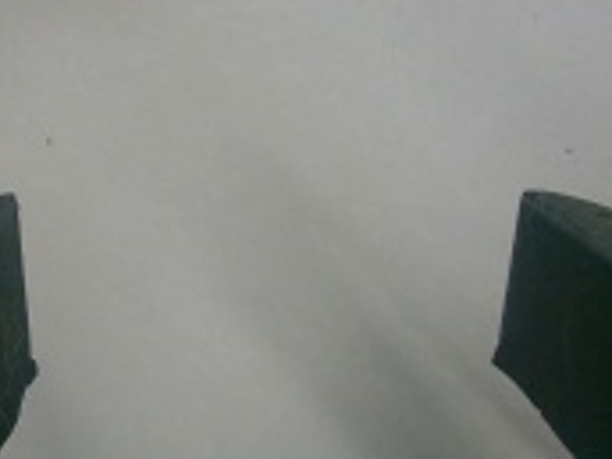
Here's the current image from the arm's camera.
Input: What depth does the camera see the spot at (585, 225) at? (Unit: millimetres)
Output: 95
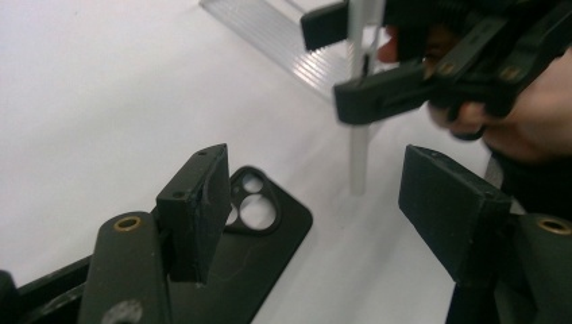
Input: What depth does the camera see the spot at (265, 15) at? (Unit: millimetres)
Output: 388
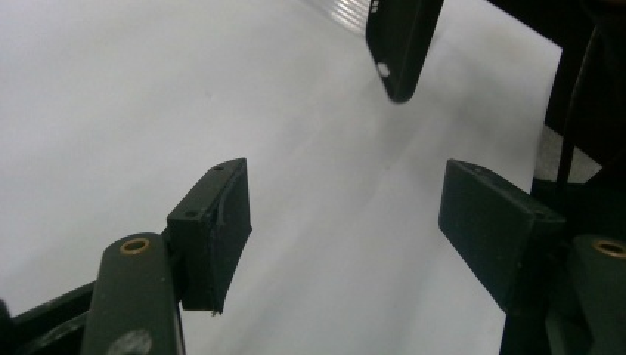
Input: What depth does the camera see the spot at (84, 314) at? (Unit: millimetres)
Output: 62
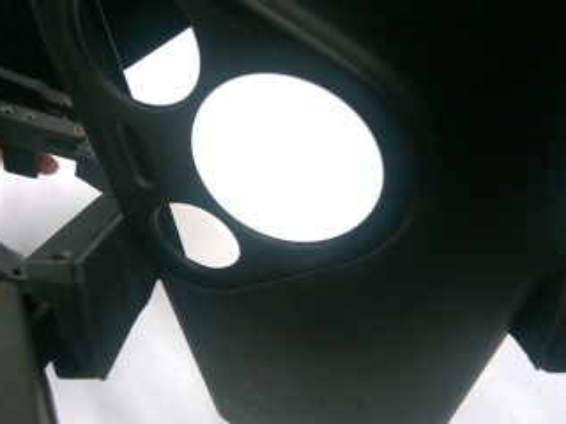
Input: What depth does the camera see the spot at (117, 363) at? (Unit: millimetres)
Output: 248
